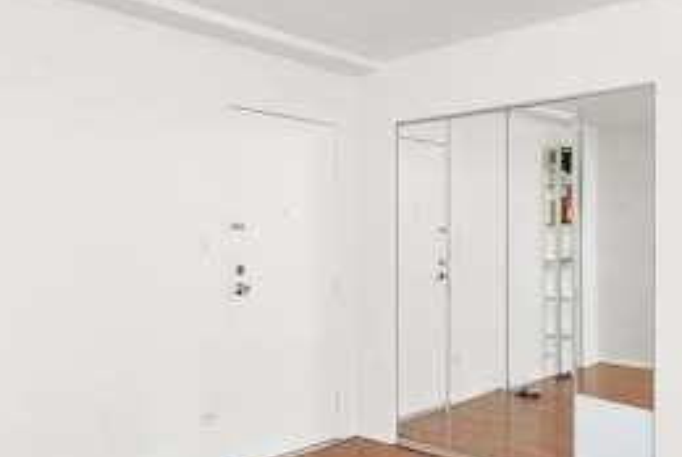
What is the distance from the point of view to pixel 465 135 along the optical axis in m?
4.77

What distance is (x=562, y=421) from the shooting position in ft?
15.6

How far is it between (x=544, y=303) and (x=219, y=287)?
2017 millimetres

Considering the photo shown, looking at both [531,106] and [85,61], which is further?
[531,106]

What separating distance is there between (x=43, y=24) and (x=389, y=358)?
3.10m

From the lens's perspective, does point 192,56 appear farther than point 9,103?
Yes

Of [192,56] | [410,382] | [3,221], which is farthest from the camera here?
[410,382]

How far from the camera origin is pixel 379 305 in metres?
5.12

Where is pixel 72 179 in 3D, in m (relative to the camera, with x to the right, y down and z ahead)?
(-1.38, -0.25, 3.55)

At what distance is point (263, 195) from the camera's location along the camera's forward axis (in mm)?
4626

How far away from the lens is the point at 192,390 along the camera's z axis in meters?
4.11

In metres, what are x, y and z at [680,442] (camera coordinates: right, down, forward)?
(1.72, 1.09, 3.70)

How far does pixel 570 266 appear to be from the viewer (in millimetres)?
4237

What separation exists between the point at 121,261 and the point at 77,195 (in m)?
0.43

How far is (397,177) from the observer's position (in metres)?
5.05

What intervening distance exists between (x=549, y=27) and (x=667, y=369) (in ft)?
6.63

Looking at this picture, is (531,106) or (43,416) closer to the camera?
(43,416)

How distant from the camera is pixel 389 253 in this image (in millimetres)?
5059

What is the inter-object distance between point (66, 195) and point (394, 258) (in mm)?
2352

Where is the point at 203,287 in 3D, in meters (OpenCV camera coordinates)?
(-0.83, 0.35, 4.18)

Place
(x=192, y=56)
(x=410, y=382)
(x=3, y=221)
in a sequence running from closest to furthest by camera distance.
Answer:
(x=3, y=221) → (x=192, y=56) → (x=410, y=382)

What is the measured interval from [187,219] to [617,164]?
248 centimetres

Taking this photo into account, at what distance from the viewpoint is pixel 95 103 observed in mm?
3649
